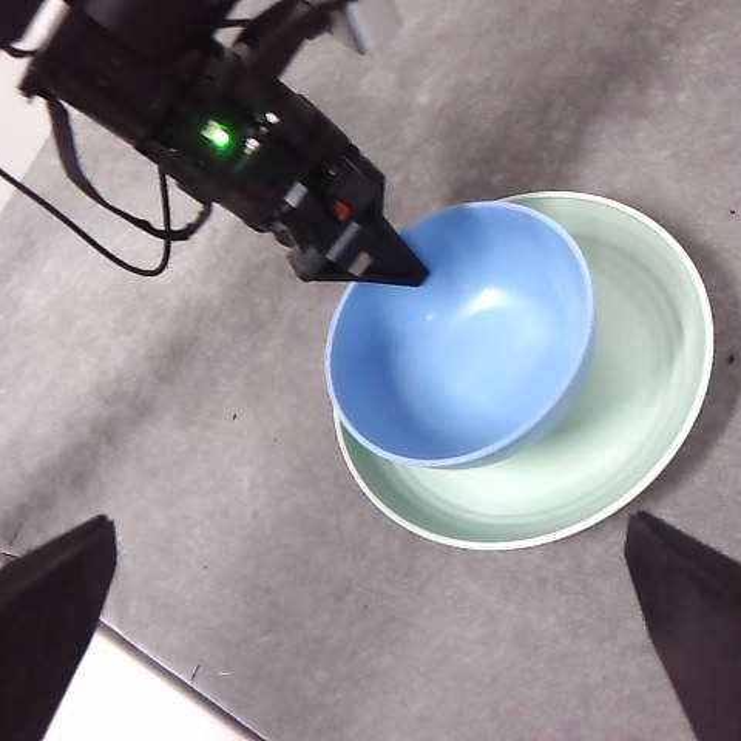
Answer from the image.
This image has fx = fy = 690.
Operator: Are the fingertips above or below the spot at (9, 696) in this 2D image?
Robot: The fingertips appear above the spot at (9, 696) in the 2D image.
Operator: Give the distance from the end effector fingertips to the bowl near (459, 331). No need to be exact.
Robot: roughly 11 inches
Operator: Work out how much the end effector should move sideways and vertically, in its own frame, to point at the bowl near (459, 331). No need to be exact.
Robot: Shift 2 inches right and 2 inches down.
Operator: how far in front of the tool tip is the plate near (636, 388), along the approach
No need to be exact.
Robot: Estimated 8 inches.
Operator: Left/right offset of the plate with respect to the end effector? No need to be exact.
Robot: That's 5 inches right.
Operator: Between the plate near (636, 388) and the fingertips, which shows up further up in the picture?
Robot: The plate near (636, 388) is further up in the picture.
